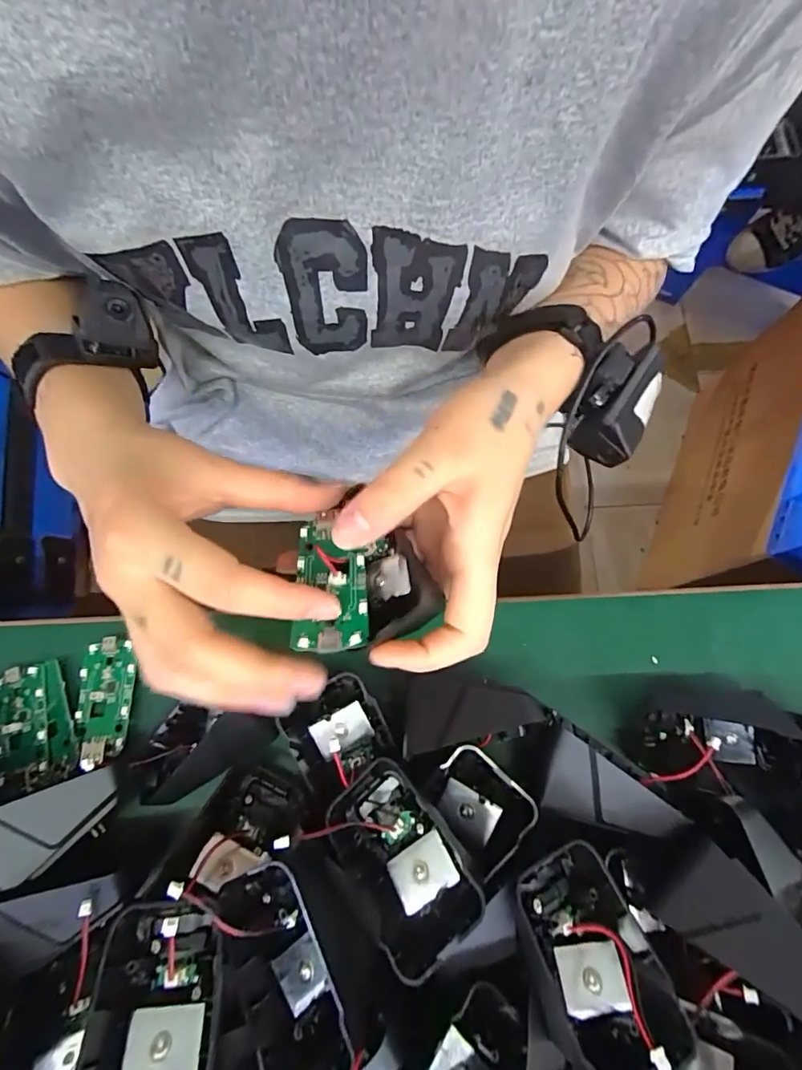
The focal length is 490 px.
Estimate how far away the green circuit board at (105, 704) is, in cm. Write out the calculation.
Opposite edges: (111, 636), (97, 768)
Actual span: about 7.1 cm
Span in the image = sqrt((111 - 97)^2 + (768 - 636)^2) = 133 px
Depth = focal length * actual span / span in the image = 490 * 7.1 / 133 = 26.2 cm
